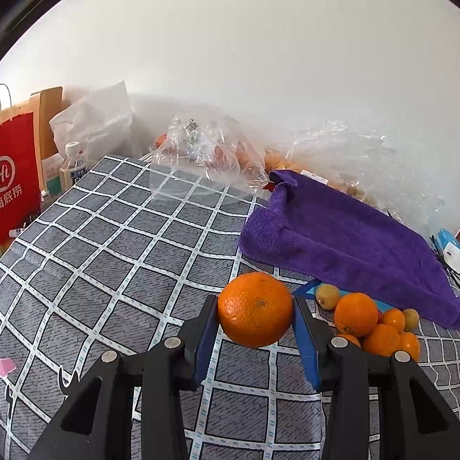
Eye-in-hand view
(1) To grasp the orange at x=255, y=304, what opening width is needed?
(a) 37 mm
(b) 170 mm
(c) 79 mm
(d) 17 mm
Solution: (a) 37 mm
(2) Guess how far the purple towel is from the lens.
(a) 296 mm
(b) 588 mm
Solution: (a) 296 mm
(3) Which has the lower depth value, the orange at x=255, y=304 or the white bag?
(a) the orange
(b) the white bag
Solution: (a) the orange
